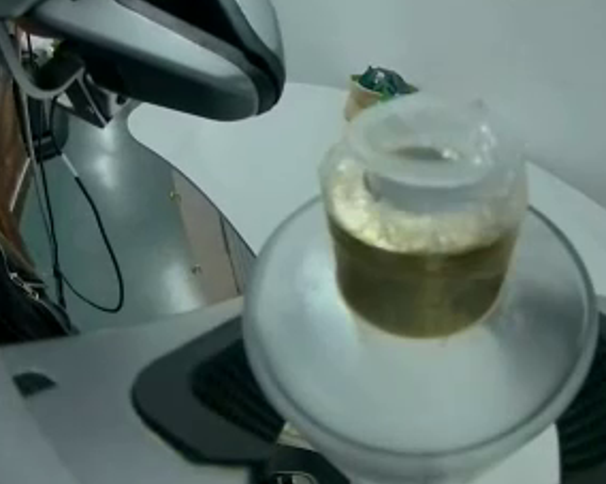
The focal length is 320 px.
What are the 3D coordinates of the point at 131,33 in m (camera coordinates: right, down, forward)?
(-0.068, -0.068, 0.101)

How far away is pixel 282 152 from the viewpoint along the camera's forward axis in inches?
22.18

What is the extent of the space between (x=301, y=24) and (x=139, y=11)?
1.219 meters

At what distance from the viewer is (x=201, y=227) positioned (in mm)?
790

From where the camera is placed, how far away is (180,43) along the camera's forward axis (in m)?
0.103

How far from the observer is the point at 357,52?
2.813 feet

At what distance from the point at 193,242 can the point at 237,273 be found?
0.140m

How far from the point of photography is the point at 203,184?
479 mm

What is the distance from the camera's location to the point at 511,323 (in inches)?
2.98

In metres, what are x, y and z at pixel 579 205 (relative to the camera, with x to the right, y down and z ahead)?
(0.419, -0.028, 0.381)

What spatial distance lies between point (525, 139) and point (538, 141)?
0.029m

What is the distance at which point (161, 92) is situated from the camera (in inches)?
4.40

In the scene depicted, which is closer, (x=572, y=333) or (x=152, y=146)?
(x=572, y=333)

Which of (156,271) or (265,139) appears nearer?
(265,139)

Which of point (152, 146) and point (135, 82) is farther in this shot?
point (152, 146)

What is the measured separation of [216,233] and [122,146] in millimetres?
1910

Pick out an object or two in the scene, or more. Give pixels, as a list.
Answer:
- small container (419, 235)

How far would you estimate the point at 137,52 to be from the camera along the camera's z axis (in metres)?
0.101
